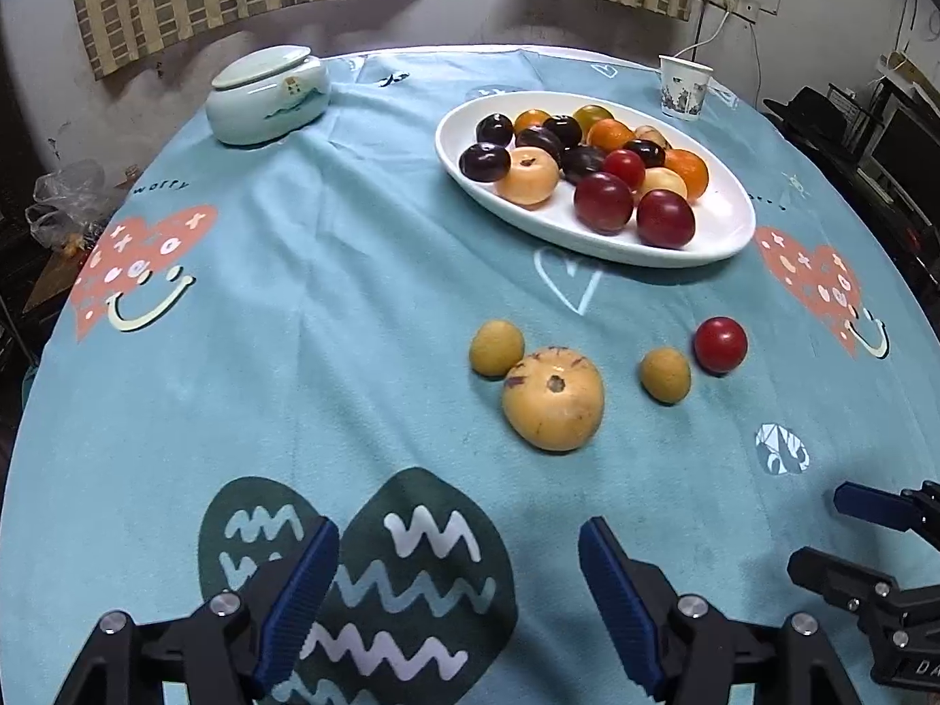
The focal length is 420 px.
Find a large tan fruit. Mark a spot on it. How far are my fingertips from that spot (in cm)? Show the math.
Where the fingertips would meet: pixel (456, 521), depth ≈ 13.1 cm
Large tan fruit: pixel (553, 406), depth ≈ 16.5 cm
Ahead = object depth - fingertip depth = 16.5 - 13.1 = 3.4 cm
Right of the fingertips ≈ 3.9 cm
Down from the fingertips ≈ -3.7 cm
Straight-line distance = √(ahead² + right² + down²) = √(3.4² + 3.9² + (-3.7)²) = 6.4 cm
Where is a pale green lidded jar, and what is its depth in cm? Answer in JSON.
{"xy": [267, 95], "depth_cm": 27.5}
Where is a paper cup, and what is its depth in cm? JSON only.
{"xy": [683, 86], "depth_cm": 33.4}
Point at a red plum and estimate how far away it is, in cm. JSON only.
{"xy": [721, 344], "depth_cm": 19.0}
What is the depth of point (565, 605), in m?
0.15
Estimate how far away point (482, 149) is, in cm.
21.4
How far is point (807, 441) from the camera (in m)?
0.19
